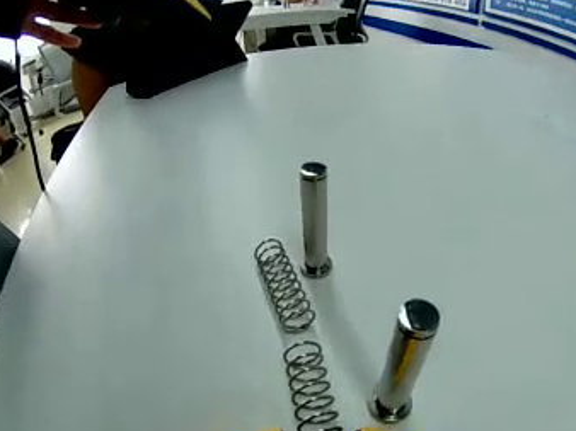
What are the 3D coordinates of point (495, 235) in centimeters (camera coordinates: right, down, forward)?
(12.6, 1.0, 19.4)

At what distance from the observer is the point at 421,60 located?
1.971ft

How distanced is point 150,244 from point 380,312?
0.467ft

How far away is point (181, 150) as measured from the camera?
0.32 meters

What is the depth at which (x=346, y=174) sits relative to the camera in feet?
0.85

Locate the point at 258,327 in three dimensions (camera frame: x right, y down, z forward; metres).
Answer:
(-0.014, 0.050, 0.156)

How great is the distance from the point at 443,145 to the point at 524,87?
14.66 inches

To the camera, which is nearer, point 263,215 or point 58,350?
point 58,350

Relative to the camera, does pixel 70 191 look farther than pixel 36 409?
Yes

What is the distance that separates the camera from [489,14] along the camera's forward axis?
2.13 metres

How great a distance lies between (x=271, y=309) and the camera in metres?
0.16

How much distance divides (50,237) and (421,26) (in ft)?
11.88

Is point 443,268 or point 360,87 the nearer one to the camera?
point 443,268

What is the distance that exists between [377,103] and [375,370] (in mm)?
329

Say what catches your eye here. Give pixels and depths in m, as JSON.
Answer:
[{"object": "pin", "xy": [403, 358], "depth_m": 0.090}]

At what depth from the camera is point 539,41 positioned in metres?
1.78

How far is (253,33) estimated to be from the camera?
2.79 metres

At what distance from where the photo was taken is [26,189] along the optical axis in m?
2.15
